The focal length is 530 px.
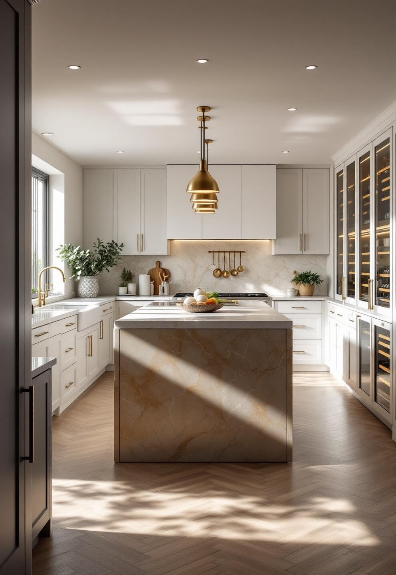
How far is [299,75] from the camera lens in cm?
364

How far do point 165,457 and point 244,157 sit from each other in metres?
3.99

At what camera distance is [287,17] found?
2809mm

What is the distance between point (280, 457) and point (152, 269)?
13.3 feet

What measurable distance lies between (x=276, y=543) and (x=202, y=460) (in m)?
1.12

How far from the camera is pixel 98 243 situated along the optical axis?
22.7 feet

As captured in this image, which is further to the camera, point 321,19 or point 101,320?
point 101,320

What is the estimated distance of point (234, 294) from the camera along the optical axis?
22.4 feet

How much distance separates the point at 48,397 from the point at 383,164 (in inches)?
134

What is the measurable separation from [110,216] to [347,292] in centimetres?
316

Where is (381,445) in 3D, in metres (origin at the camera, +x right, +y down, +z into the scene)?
(1.36, 1.17, 3.89)

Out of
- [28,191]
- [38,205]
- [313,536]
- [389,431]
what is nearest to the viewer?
[28,191]

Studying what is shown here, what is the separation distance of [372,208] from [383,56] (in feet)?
5.49

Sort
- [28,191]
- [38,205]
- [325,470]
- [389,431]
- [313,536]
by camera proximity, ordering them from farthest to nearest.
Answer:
[38,205], [389,431], [325,470], [313,536], [28,191]

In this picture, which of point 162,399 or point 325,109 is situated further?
point 325,109

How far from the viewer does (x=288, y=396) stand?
3.51 metres

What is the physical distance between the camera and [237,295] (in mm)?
6758

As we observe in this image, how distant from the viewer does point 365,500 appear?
2.93m

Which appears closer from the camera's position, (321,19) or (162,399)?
(321,19)

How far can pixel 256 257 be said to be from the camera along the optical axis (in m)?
7.14

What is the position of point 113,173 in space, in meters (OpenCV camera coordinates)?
(-1.11, -1.49, 6.91)

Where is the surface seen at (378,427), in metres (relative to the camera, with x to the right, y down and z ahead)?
(1.49, 1.16, 4.35)

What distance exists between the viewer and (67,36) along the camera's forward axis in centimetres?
304
